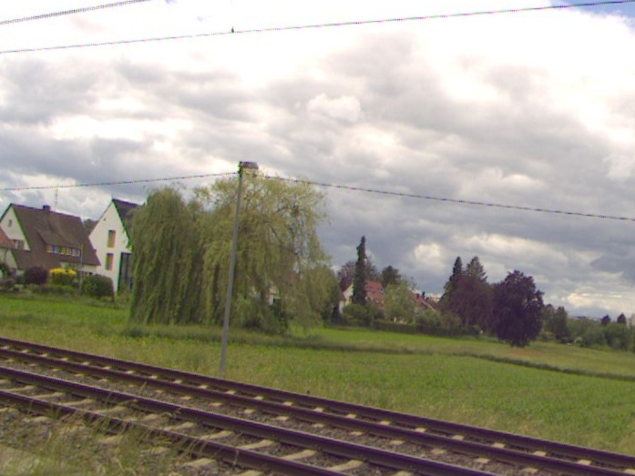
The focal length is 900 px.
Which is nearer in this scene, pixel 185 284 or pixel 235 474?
pixel 235 474

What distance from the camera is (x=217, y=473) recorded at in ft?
27.3

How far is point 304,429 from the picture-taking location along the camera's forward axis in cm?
1170

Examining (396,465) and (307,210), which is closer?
(396,465)

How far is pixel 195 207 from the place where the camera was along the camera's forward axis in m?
74.2

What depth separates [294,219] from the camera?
241 feet

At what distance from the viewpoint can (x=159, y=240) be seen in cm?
7056

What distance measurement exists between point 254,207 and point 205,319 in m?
8.99

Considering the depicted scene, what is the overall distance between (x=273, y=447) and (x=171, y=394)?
4.42 metres

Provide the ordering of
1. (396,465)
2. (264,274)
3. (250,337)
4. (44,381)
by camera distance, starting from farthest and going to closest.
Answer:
(264,274), (250,337), (44,381), (396,465)

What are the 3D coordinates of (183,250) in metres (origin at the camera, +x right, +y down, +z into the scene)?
(-9.85, 1.06, 71.22)

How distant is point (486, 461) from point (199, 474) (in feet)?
12.2

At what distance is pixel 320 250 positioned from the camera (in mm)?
74329

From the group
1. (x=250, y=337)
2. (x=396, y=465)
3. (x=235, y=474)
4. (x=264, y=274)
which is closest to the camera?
(x=235, y=474)

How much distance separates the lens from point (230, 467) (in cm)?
876

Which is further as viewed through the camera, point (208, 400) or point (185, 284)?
point (185, 284)

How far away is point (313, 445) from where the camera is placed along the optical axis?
1010 centimetres

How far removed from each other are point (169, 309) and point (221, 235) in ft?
21.8

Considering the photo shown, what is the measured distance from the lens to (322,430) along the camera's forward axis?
37.9 feet

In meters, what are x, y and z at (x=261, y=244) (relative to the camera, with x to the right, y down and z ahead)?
(-3.83, 0.55, 68.03)

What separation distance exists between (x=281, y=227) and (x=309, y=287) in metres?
8.59

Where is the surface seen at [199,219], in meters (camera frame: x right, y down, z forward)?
(-8.98, -1.21, 74.27)

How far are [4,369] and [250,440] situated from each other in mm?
5741
